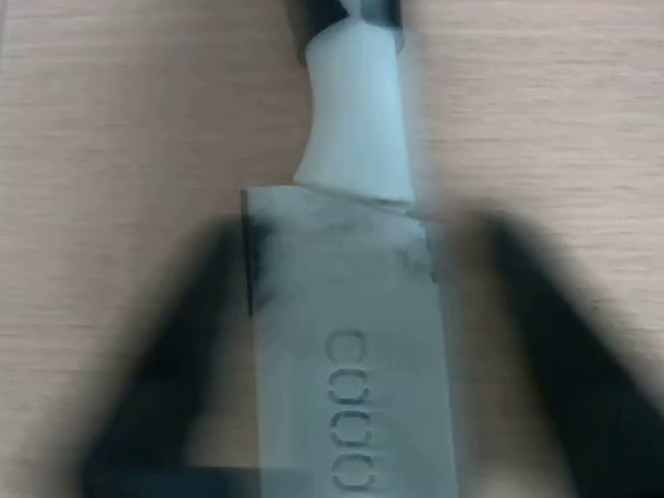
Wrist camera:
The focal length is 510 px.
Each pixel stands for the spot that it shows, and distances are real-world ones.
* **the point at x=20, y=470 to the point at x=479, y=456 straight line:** 12.1 centimeters
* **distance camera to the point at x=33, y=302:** 14.3 centimeters
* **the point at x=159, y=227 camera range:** 14.8 centimeters
